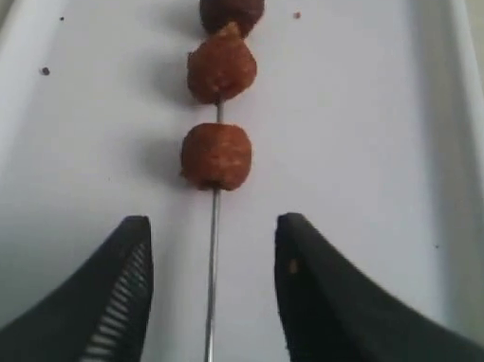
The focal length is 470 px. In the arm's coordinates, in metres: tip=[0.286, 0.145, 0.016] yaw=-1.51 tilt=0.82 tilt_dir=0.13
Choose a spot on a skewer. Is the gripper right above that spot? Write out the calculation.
Skewer: pixel (209, 335)
Spot straight below the gripper: (219, 272)
Gap right in the image ≈ -0.002 m
Gap up in the image ≈ -0.019 m
Image right, in the arm's axes = (cos(yaw), sin(yaw)) = (cos(-1.51), sin(-1.51)) = (0.061, -0.998)
Image up, in the arm's axes = (-sin(yaw), cos(yaw)) = (0.998, 0.061)
Move = gap right · image right + gap up · image up = -0.002 · (0.061, -0.998) + (-0.019) · (0.998, 0.061) = (-0.019, 0.001) m
New position = tip + move = (0.286, 0.145) + (-0.019, 0.001) = (0.267, 0.146) m
Distance to move = √((-0.019)² + 0.001²) = 0.019 m
Lined up (within 0.02 m)? 0.019 < 0.02, so yes
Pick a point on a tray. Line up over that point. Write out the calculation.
Tray: pixel (361, 113)
Spot straight below the gripper: (219, 272)
Gap right in the image ≈ 0.056 m
Gap up in the image ≈ 0.061 m
Image right, in the arm's axes = (cos(yaw), sin(yaw)) = (cos(-1.51), sin(-1.51)) = (0.061, -0.998)
Image up, in the arm's axes = (-sin(yaw), cos(yaw)) = (0.998, 0.061)
Move = gap right · image right + gap up · image up = 0.056 · (0.061, -0.998) + 0.061 · (0.998, 0.061) = (0.064, -0.052) m
New position = tip + move = (0.286, 0.145) + (0.064, -0.052) = (0.350, 0.093) m
Distance to move = √(0.064² + (-0.052)²) = 0.082 m
Lined up already (within 0.02 m)? 0.082 ≥ 0.02, so no
